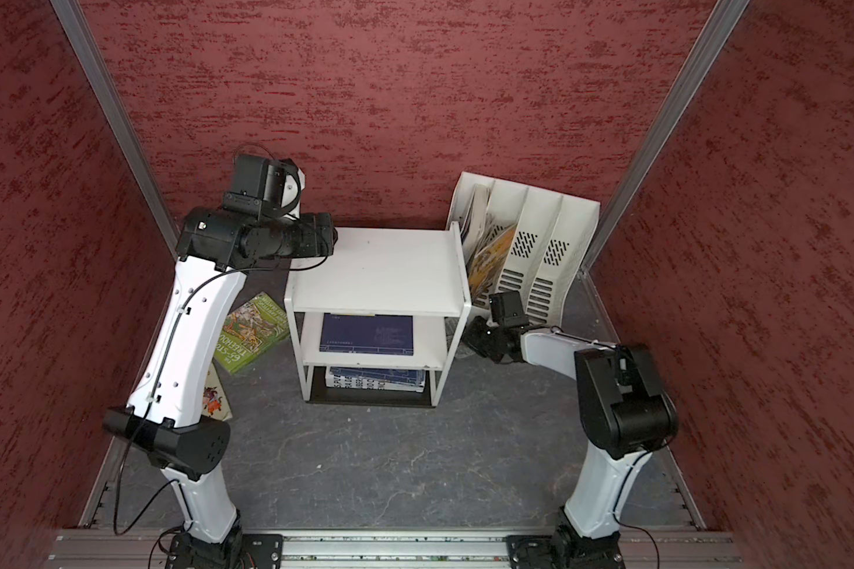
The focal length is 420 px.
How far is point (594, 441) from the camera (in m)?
0.550
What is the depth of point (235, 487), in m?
0.833
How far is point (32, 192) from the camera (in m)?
0.709
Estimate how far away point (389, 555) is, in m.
0.769
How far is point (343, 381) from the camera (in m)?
0.933
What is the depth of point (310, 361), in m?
0.817
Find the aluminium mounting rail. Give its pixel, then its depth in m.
(307, 558), 0.767 m
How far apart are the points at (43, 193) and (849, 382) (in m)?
1.280
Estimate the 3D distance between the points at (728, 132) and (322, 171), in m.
0.828
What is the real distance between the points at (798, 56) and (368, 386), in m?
0.934
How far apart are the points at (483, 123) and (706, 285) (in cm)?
56.3
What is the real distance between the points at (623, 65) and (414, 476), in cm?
93.4
